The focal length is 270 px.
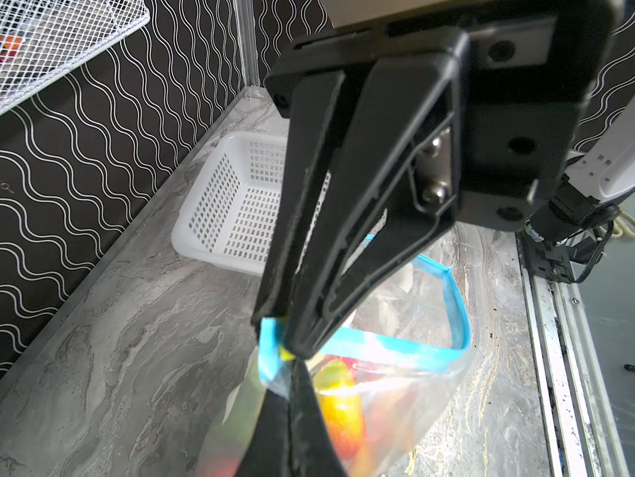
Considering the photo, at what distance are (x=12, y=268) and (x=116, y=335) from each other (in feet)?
0.544

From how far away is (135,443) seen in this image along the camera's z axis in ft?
1.092

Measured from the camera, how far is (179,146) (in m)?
0.601

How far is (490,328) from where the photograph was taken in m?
0.467

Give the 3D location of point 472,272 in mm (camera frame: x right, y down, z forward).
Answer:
(279, 55, 518)

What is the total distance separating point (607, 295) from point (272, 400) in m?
0.674

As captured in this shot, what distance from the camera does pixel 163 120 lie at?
52.9cm

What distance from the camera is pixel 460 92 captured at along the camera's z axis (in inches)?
2.89

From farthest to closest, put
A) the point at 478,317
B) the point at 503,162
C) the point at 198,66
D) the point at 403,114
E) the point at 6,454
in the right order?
the point at 198,66, the point at 478,317, the point at 6,454, the point at 503,162, the point at 403,114

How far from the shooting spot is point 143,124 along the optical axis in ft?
1.586

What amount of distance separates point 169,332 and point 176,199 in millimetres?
257

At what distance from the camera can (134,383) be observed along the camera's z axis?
14.33 inches

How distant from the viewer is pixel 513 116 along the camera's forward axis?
0.079m

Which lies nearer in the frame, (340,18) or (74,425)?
(340,18)

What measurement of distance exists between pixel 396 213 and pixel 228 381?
1.234 ft

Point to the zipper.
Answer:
(406, 351)

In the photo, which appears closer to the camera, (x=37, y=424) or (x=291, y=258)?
(x=291, y=258)

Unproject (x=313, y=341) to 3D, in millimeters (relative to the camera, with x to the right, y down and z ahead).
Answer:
(-2, 28, 82)
